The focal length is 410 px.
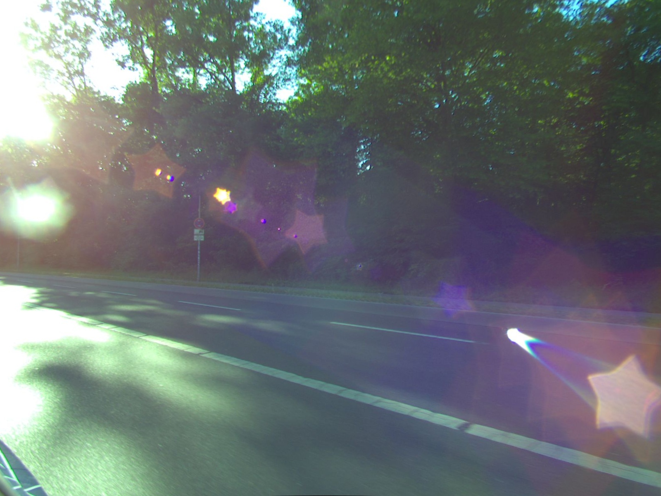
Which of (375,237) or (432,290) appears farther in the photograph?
(375,237)

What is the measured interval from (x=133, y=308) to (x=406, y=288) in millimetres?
9672

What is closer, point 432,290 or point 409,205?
point 432,290

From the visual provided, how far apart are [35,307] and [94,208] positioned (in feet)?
102

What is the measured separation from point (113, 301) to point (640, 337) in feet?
44.2

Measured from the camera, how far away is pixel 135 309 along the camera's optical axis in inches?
438

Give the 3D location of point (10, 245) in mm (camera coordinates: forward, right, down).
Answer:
(55759, -43535, -366)

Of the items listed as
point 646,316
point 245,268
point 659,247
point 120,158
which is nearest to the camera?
point 646,316

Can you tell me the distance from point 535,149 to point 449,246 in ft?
16.1

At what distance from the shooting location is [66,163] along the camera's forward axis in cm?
4522

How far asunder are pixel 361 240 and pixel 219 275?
10675mm

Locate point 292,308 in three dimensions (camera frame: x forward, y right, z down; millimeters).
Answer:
(10741, -995, 1541)

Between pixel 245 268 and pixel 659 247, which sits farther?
pixel 245 268

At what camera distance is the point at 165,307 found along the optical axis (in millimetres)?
11382

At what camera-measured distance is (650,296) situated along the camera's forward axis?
1197cm

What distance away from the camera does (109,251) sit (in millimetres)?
37150

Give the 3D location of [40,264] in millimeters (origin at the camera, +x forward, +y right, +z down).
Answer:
(51942, -36803, 2025)

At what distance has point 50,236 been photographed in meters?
47.0

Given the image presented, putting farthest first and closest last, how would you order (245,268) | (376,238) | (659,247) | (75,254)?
(75,254), (245,268), (376,238), (659,247)

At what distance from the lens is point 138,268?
3297 cm

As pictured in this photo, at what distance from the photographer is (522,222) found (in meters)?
16.6

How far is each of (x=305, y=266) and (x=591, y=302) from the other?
42.0 ft

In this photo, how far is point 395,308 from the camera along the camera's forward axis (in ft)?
33.7
